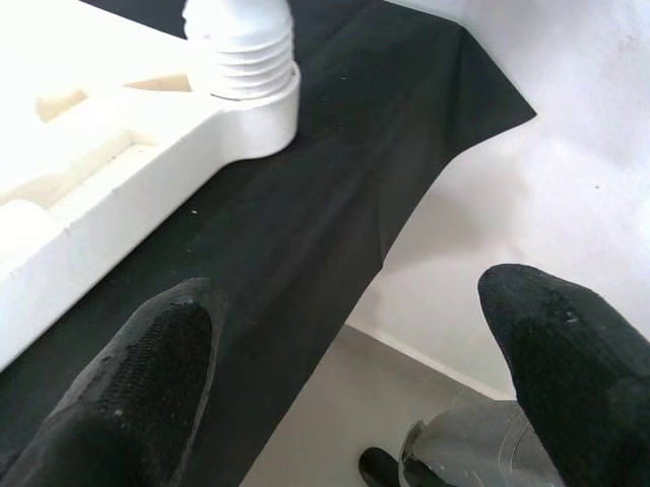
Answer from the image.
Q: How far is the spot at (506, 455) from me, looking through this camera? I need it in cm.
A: Around 32.6 cm
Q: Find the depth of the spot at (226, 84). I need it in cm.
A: Around 23.3 cm
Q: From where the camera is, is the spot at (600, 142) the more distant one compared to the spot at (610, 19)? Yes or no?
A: Yes
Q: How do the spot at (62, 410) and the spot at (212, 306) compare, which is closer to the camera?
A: The spot at (62, 410)
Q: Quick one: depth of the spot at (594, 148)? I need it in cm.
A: Around 41.7 cm
